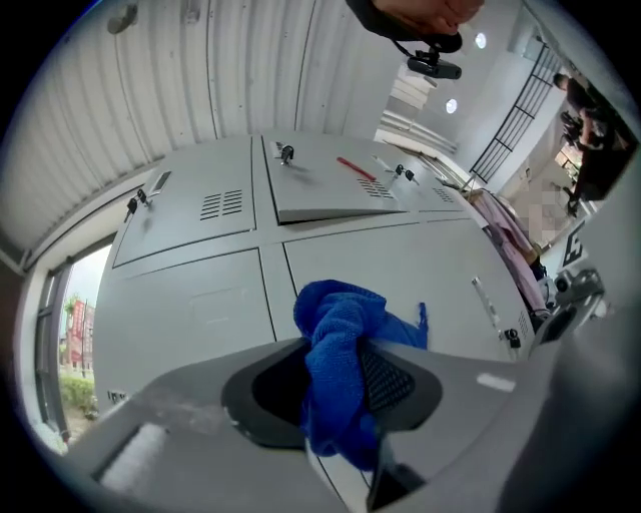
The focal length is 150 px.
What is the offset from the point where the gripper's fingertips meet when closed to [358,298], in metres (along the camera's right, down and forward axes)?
(0.018, -0.024, 0.001)

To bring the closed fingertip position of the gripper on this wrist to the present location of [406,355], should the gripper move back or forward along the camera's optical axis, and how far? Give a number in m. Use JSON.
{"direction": "back", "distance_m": 0.042}

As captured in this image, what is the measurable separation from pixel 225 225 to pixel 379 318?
0.699ft

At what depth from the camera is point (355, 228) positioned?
0.222 metres

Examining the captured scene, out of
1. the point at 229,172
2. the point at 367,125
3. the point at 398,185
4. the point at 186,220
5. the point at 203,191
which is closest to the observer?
the point at 186,220

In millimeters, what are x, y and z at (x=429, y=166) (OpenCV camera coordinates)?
(2744, -2409, 3100)

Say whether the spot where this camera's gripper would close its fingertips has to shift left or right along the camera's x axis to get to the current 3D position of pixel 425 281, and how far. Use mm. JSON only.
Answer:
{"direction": "right", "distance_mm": 140}

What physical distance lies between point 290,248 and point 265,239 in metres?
0.035

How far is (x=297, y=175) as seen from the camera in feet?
0.789

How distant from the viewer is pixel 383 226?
23.7 centimetres

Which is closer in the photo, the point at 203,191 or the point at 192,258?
the point at 192,258

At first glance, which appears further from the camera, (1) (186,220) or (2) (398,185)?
(2) (398,185)

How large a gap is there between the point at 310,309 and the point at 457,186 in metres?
4.064

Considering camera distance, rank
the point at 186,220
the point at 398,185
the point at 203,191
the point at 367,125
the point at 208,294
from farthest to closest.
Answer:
1. the point at 367,125
2. the point at 398,185
3. the point at 203,191
4. the point at 186,220
5. the point at 208,294

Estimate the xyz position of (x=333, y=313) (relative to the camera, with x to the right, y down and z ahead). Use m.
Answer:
(0.006, 0.035, 0.097)

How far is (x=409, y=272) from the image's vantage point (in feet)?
0.651

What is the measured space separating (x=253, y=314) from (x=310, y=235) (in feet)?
0.386

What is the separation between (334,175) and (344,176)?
0.074ft

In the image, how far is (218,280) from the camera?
14.6cm

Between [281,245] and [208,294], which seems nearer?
[208,294]

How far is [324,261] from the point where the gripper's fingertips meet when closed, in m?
0.090

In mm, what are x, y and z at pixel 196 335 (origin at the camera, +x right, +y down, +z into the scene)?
(-124, 74, 113)

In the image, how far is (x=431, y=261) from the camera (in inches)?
8.63

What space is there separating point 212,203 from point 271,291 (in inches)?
7.04

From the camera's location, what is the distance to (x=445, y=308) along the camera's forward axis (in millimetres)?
178

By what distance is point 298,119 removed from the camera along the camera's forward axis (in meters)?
1.086

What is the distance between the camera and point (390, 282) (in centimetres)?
18.4
